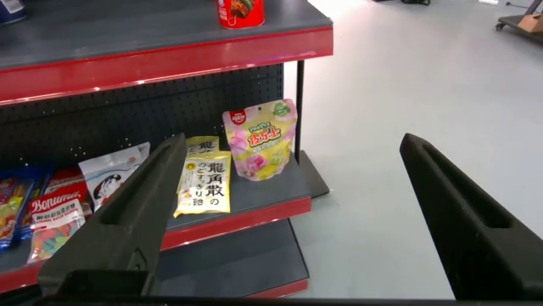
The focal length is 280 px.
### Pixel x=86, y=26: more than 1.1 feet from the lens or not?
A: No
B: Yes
B

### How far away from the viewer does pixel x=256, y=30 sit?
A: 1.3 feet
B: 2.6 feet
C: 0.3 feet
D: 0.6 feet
A

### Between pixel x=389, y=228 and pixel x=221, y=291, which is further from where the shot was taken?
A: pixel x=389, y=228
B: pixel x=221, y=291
A

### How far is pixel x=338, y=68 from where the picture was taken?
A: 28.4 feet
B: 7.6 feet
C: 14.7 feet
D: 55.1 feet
B

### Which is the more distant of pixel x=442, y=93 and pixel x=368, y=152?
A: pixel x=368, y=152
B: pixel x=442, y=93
B

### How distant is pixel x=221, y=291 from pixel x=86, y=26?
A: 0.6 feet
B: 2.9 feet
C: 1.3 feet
B

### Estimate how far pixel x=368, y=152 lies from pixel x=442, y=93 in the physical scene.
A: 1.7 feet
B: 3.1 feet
B

